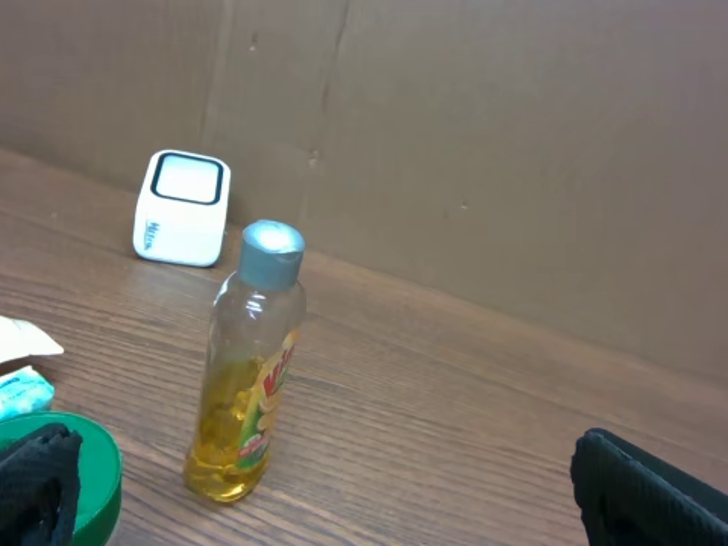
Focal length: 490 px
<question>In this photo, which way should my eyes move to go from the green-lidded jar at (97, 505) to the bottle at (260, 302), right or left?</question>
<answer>Right</answer>
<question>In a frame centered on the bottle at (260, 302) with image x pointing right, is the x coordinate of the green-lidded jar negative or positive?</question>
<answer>Negative</answer>
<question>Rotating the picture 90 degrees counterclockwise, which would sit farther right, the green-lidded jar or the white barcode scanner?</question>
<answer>The green-lidded jar</answer>
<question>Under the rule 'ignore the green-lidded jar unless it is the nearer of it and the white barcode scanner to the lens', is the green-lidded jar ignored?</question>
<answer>No</answer>
